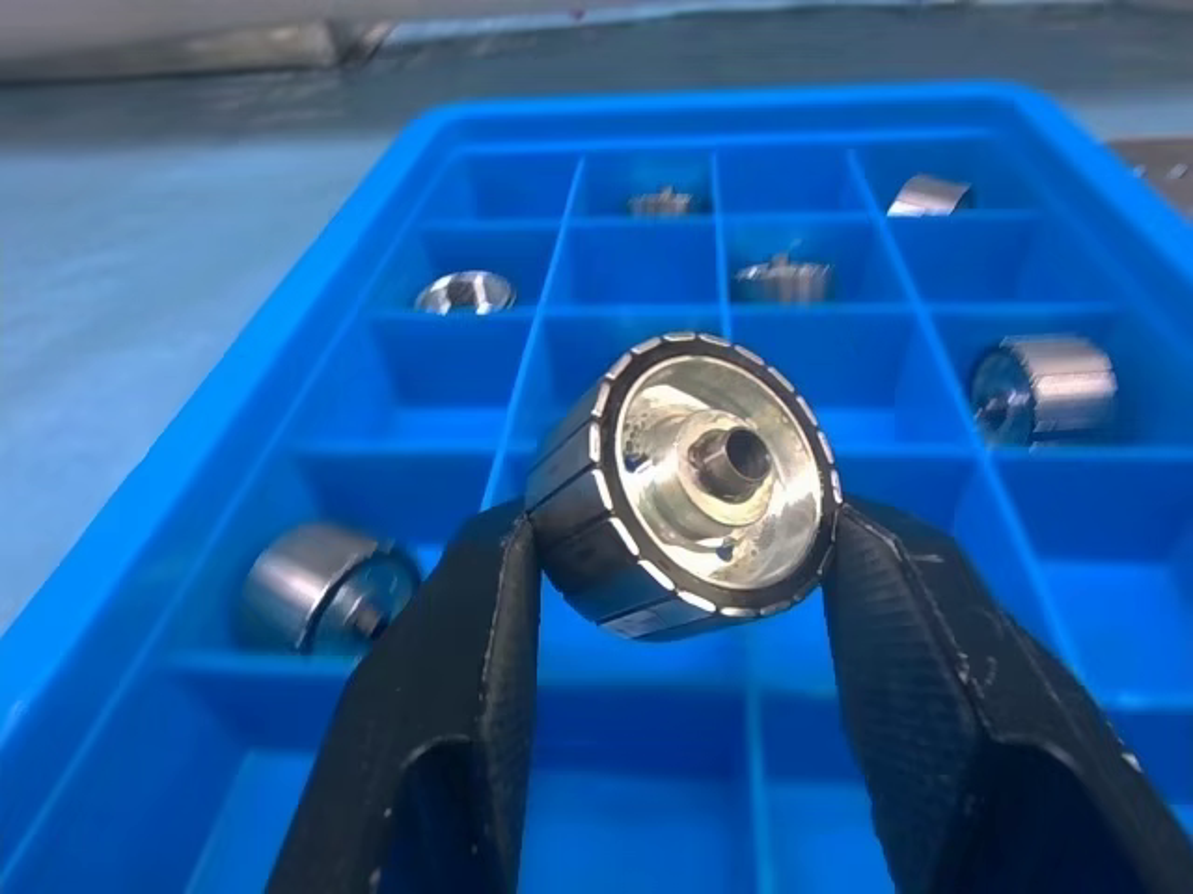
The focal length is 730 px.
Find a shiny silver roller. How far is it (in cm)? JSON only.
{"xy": [683, 487], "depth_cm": 9.2}
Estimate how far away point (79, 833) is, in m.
0.104
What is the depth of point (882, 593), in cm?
8.0
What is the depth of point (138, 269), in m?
0.329
